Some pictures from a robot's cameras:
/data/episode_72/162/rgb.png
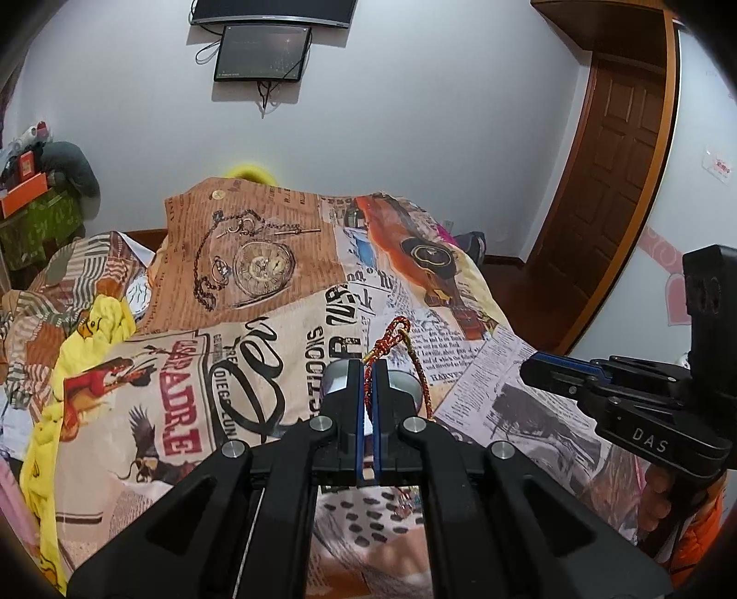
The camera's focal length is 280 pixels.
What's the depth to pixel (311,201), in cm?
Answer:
78.1
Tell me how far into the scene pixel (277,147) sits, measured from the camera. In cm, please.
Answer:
118.2
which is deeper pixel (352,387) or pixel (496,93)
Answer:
pixel (496,93)
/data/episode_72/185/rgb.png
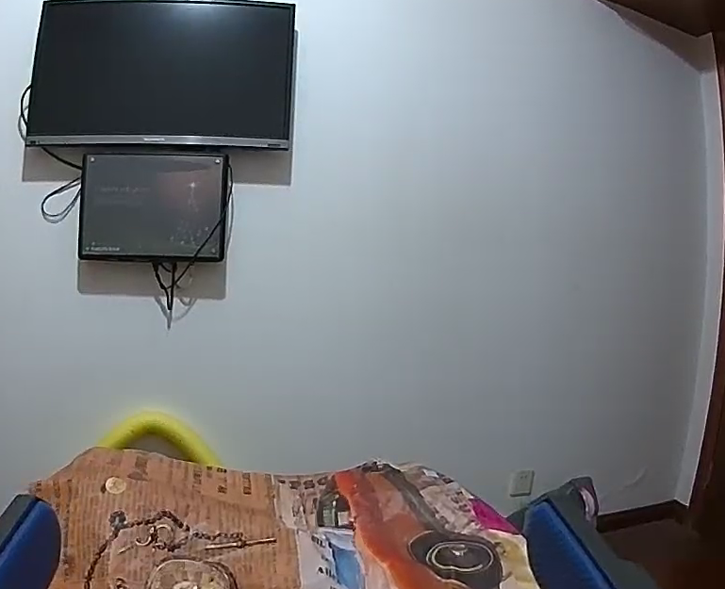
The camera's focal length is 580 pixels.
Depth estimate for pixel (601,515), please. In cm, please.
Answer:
205.4
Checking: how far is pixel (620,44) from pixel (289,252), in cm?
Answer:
151.1
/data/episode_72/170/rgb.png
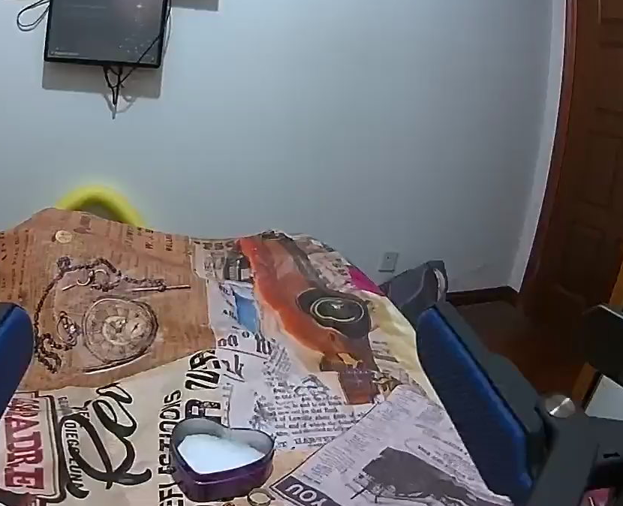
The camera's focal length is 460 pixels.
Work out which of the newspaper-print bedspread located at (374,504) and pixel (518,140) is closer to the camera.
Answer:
newspaper-print bedspread located at (374,504)
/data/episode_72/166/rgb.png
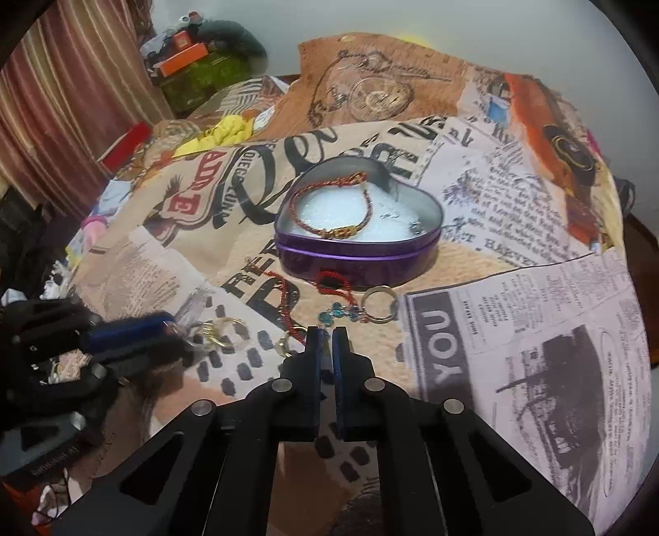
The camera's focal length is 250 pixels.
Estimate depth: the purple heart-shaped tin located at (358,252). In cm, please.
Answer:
12.9
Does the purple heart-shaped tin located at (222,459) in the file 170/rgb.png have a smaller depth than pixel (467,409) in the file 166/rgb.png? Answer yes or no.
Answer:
no
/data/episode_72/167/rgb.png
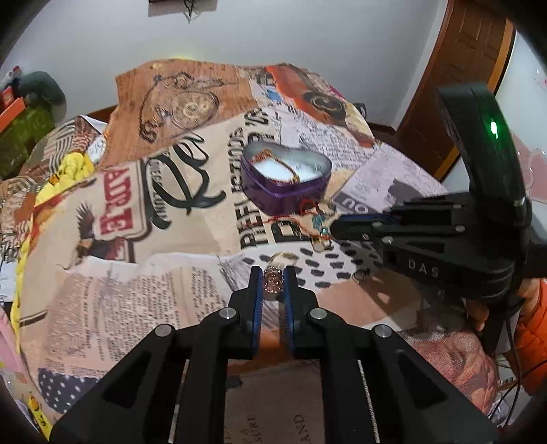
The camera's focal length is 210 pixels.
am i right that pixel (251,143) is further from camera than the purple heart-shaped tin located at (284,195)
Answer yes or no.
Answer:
yes
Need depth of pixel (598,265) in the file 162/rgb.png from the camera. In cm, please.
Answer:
144.4
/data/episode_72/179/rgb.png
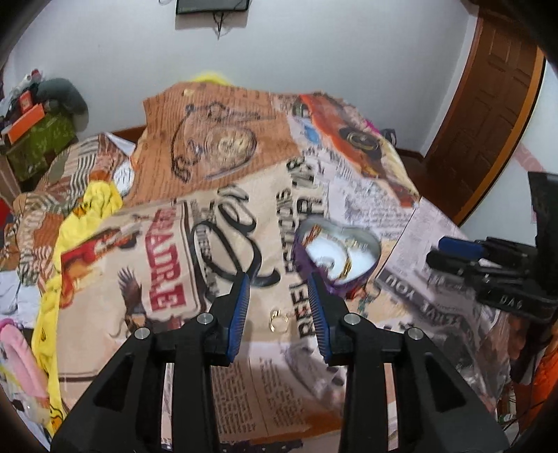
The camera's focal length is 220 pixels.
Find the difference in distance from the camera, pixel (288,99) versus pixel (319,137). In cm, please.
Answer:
13.3
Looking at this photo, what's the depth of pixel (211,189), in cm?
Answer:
42.1
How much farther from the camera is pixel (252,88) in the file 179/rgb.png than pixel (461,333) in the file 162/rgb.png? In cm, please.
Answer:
76.7
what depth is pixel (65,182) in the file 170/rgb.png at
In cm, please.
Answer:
143.6
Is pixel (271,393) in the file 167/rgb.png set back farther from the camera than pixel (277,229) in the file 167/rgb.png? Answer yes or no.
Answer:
no
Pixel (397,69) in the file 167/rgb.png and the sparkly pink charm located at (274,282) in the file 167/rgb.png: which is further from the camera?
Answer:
pixel (397,69) in the file 167/rgb.png
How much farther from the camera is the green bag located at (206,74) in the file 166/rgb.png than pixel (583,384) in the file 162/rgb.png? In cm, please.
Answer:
90.1
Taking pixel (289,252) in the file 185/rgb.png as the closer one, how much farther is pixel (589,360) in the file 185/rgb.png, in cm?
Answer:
32.2
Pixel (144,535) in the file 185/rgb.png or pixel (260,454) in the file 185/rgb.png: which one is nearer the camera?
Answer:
pixel (144,535) in the file 185/rgb.png
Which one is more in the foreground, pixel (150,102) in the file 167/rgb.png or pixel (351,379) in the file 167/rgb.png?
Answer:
pixel (351,379) in the file 167/rgb.png
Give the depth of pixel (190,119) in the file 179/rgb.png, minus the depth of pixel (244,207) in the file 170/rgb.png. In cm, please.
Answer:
-126.8
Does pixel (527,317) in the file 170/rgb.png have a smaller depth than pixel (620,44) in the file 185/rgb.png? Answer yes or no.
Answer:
no
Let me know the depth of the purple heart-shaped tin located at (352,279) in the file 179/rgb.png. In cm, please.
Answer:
18.9
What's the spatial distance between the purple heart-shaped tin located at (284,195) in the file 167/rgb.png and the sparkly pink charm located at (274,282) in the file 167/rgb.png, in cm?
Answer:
8.0
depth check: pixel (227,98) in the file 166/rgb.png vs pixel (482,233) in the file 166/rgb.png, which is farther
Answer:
pixel (227,98) in the file 166/rgb.png
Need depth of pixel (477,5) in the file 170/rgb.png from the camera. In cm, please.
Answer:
176.7
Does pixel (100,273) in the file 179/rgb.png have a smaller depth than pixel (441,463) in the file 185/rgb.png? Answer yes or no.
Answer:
yes
